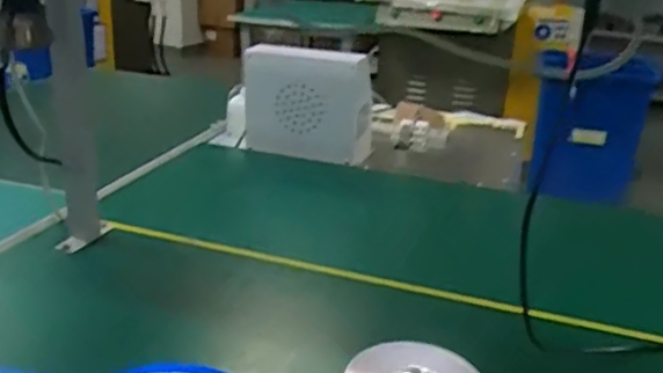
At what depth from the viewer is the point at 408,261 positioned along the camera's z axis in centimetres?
134.2

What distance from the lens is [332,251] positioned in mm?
1314

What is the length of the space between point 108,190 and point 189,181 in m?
0.16

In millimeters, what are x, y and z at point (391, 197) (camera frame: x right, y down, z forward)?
(113, 21, 1305)

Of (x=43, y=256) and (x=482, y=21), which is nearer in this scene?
(x=43, y=256)

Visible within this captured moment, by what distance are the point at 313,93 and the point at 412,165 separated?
0.931 ft

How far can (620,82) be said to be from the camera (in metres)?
2.61

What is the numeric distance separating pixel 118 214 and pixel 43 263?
23.4cm

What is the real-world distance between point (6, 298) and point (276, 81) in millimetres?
638

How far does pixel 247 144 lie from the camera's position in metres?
1.39

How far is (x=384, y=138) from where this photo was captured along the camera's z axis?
4.774 feet

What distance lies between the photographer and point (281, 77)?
1301 millimetres

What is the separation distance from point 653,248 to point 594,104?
1.51 meters

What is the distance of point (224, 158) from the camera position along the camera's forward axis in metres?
1.34

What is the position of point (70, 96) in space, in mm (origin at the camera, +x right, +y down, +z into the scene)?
(-389, -134, 1031)

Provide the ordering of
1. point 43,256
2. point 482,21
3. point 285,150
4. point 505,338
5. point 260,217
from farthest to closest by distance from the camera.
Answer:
1. point 482,21
2. point 285,150
3. point 260,217
4. point 43,256
5. point 505,338

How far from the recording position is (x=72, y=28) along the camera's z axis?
3.157 ft

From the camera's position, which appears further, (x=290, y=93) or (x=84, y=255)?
(x=290, y=93)

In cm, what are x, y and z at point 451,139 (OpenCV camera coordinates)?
(26.0, -10.2, 150.1)

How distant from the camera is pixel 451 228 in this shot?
1333 mm

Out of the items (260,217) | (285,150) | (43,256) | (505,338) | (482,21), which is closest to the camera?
(505,338)

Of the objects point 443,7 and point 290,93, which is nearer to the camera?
point 290,93

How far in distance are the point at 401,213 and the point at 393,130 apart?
0.828 feet
